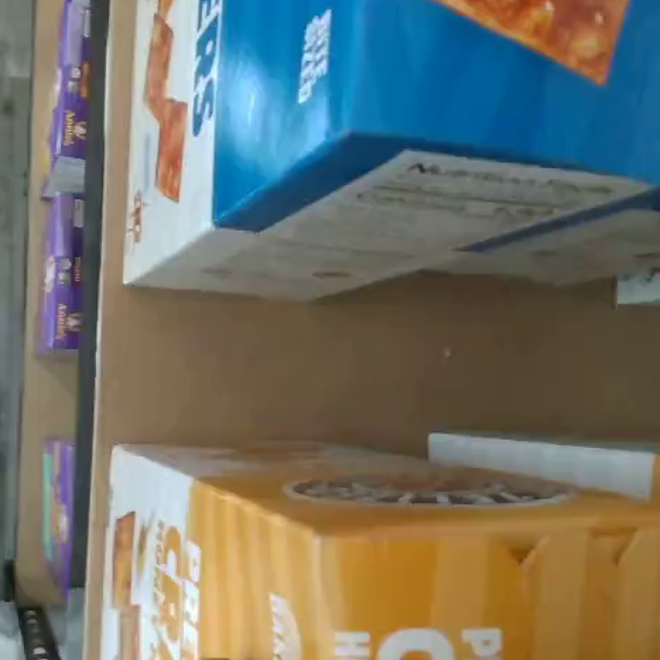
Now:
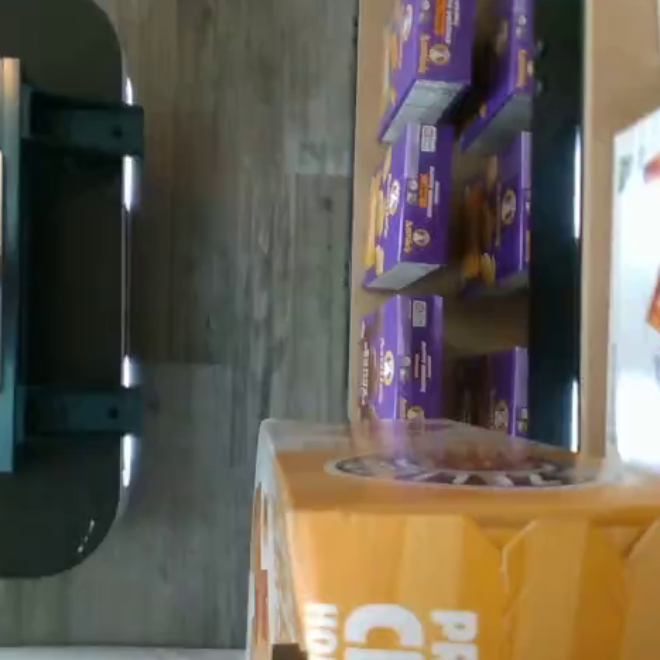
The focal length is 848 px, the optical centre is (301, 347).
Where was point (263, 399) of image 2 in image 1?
out of view
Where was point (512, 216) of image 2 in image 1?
hidden
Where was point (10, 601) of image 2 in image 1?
out of view
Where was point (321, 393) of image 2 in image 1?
[0, 316]
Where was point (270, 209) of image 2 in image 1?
out of view
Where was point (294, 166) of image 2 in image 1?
out of view
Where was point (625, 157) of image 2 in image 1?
out of view
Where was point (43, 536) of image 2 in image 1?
out of view
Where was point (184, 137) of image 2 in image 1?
out of view
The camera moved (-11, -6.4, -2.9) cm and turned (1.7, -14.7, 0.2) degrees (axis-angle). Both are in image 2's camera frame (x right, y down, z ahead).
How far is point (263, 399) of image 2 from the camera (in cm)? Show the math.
In image 1: out of view, so can't triangulate
Depth by eye ≈ 107.1 cm
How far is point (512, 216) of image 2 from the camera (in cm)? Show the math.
In image 1: hidden, so can't triangulate
Depth by eye ≈ 86.2 cm
